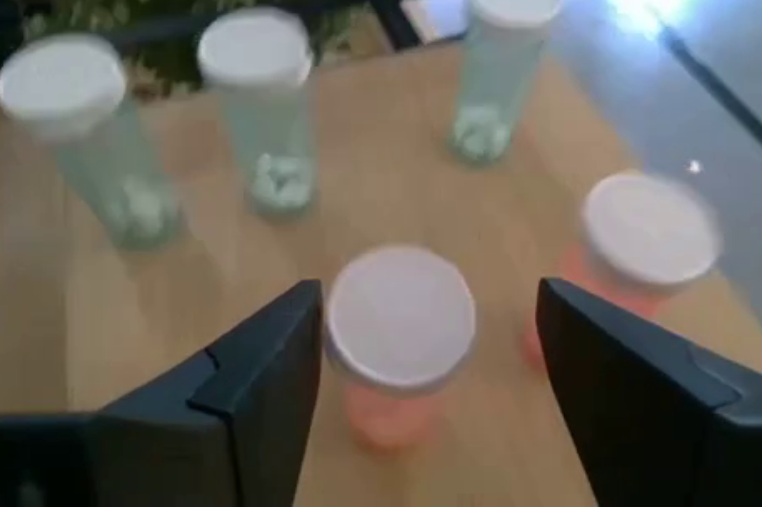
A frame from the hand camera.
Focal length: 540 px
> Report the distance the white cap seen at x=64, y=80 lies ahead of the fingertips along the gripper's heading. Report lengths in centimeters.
Around 3.1cm.
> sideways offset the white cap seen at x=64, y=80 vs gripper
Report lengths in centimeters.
Left 8.5cm.
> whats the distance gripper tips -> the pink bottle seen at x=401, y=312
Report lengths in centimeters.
Around 1.6cm.
